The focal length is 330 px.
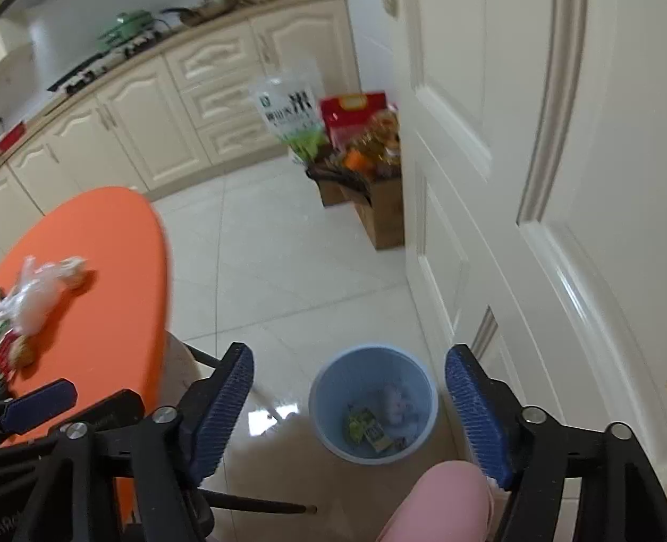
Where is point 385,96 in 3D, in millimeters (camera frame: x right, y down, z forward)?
(181, -627, 1052)

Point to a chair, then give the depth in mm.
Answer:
[180,364], 464 mm

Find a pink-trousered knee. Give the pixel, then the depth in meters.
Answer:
(430,523), 0.270 meters

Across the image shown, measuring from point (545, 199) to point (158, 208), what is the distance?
5.978 ft

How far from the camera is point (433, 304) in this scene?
722 millimetres

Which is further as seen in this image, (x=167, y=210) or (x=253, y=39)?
(x=167, y=210)

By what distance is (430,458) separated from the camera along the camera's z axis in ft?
2.379

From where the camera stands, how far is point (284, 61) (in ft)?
4.046

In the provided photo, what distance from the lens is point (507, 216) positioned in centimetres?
28.2

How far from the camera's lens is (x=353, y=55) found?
1.251 meters

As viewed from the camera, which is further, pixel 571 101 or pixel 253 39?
pixel 253 39

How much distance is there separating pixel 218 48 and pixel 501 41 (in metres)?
1.381

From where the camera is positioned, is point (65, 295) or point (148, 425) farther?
point (65, 295)

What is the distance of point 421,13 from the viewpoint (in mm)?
324

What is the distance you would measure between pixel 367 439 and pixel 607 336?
0.684m

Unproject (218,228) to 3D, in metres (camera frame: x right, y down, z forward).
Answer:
(-0.521, -0.192, 1.407)

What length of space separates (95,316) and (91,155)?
5.537 feet

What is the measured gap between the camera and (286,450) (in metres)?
0.808

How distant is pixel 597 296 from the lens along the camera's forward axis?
0.179 metres
